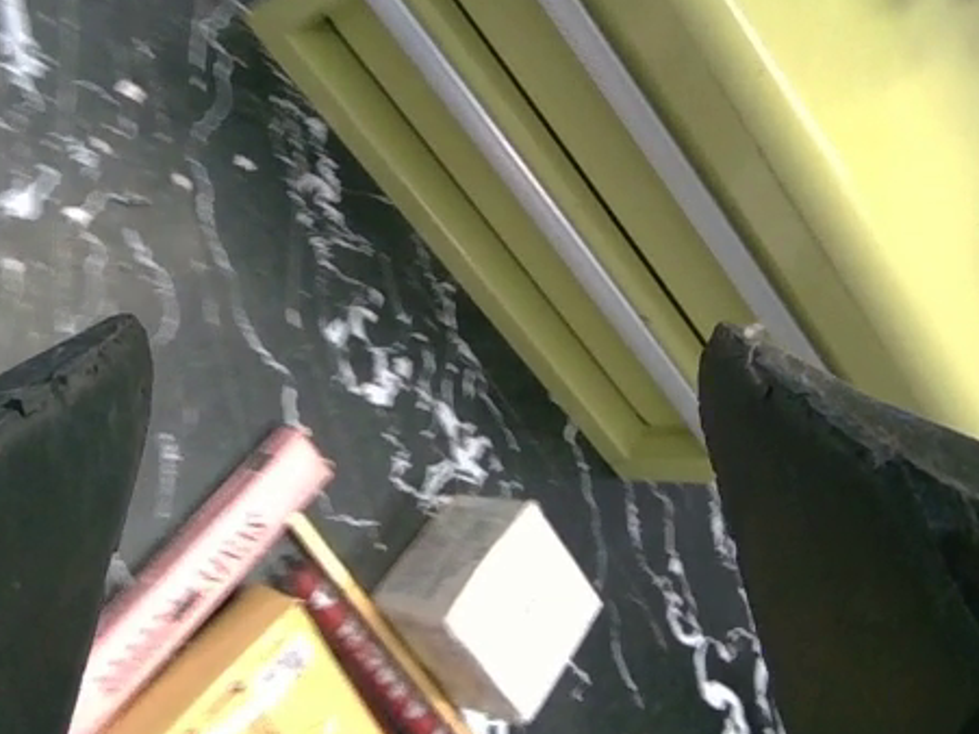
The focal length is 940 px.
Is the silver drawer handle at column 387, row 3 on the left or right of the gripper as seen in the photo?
My answer: left.
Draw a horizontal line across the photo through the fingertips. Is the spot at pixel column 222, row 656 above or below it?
In the photo, the spot at pixel column 222, row 656 is below the fingertips.
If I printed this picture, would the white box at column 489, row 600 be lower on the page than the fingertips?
Yes.
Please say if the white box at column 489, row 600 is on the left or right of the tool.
From what I can see, right.
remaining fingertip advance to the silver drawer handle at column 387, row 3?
Around 178 millimeters forward.
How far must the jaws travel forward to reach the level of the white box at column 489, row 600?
29 millimeters in the pointing direction.
